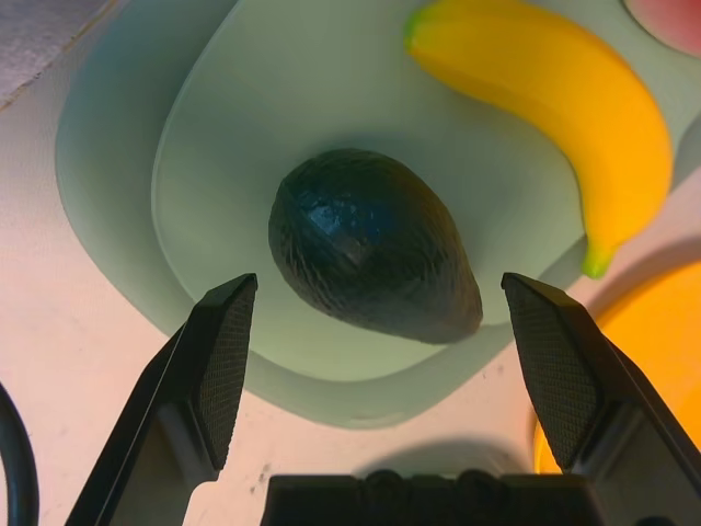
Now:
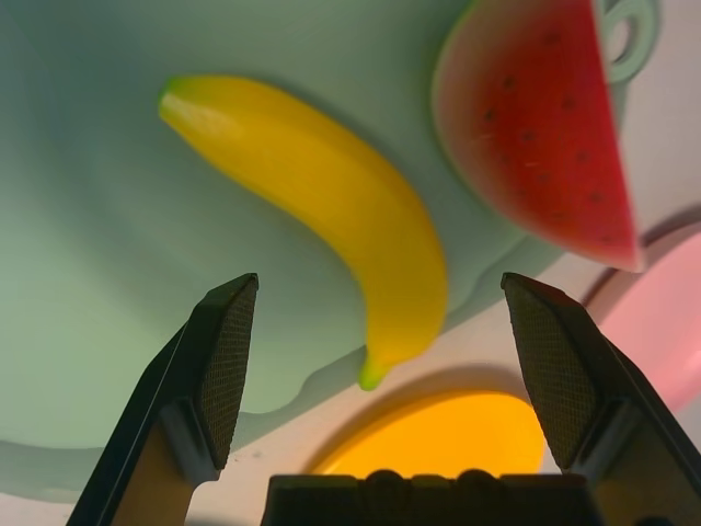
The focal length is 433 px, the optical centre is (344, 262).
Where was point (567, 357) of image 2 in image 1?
on the gripper
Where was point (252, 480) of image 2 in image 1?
[501, 395]
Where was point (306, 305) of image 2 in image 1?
[523, 206]
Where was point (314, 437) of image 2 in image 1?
hidden
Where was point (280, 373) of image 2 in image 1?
hidden
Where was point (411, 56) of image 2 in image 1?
out of view
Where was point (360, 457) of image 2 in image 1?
hidden
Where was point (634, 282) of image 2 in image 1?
out of view
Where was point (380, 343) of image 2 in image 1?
[601, 227]
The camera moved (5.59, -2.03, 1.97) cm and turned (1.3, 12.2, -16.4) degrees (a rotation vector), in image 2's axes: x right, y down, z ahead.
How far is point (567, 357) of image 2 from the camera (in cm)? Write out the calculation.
Same point in image 1: it moves with the camera, so can't triangulate
Depth by eye ≈ 9.0 cm
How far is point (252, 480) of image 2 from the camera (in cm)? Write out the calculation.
Same point in image 1: (501, 395)
Lens distortion: small
Without the rotation = (501, 395) rotated by (-1.3, -12.2, 16.4) degrees = (362, 425)
Disparity in x = 362 - 252 = 110 px
Pixels from centre = 362 - 344 = 18 px
Depth = (focal length × move right - pixels from centre × move ahead) / disparity = (433 × 5.59 - 18 × 1.97) / 110 = (2420.47 - 35.46) / 110 = 2385.01 / 110 = 21.7 cm
